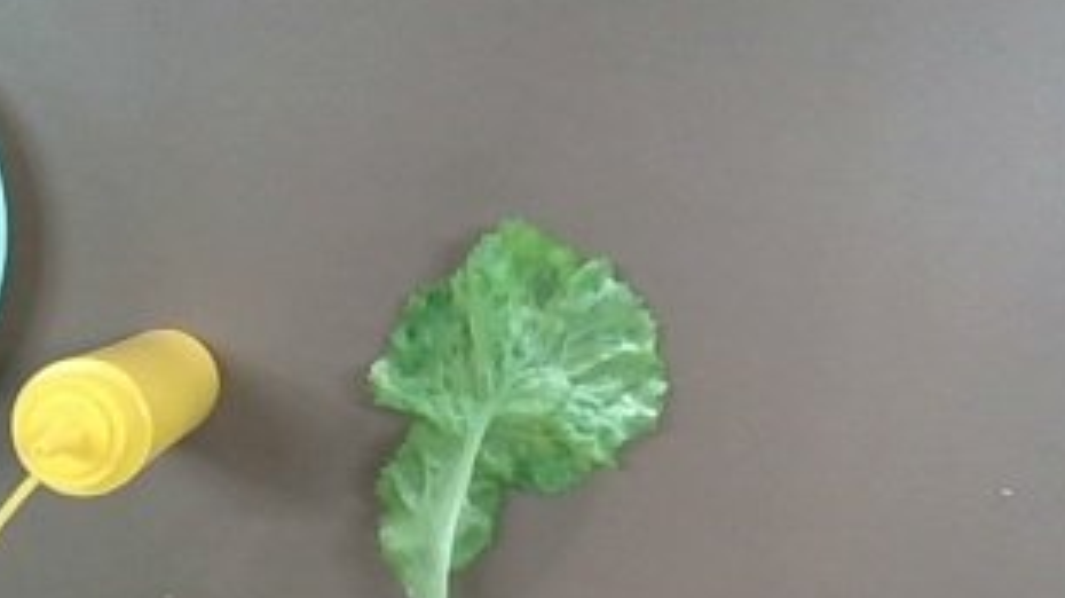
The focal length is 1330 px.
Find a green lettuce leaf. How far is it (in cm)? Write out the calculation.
Location: (527, 376)
Endpoints: (381, 502), (621, 281)
Size in pixels = √((621 - 381)² + (502 - 281)²) = 326 px
True size ≈ 14.2 cm
Distance = focal length × true size / size in pixels = 1330 × 14.2 / 326 = 57.9 cm
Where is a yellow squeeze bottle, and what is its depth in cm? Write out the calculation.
Location: (97, 414)
Endpoints: (14, 408), (80, 496)
Size in pixels = √((80 - 14)² + (496 - 408)²) = 110 px
True size ≈ 3.7 cm
Distance = focal length × true size / size in pixels = 1330 × 3.7 / 110 = 44.7 cm
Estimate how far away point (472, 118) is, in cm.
57.9
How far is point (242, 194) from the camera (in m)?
0.583
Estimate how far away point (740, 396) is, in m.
0.593
